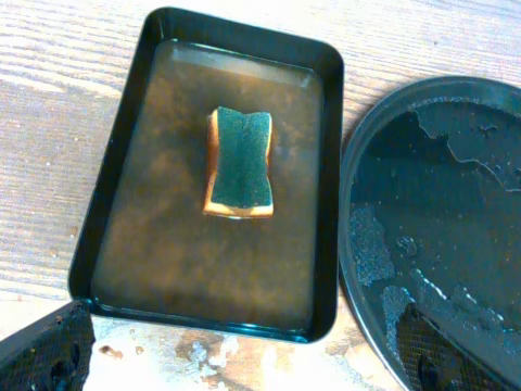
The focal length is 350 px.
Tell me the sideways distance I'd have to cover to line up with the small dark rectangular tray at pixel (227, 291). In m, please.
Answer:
left 0.014 meters
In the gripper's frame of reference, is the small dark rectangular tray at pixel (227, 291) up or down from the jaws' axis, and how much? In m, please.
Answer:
down 0.118 meters
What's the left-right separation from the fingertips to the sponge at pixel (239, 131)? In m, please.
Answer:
left 0.005 meters
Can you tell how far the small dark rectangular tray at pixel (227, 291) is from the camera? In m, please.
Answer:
about 0.279 meters
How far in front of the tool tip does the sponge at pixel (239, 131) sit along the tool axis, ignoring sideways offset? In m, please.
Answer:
about 0.220 meters
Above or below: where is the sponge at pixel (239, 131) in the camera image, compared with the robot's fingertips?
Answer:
above
